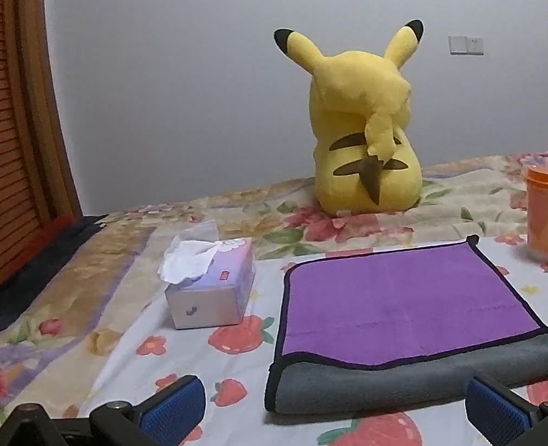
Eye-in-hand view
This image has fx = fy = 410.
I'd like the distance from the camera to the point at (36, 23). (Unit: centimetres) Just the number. 157.5
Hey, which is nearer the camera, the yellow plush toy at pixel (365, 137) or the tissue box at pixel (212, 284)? tissue box
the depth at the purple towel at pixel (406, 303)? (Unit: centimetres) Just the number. 45.7
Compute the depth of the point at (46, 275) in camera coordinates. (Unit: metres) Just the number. 0.715
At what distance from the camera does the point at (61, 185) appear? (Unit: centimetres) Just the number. 179.5
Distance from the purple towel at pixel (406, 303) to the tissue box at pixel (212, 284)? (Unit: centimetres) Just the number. 23.2
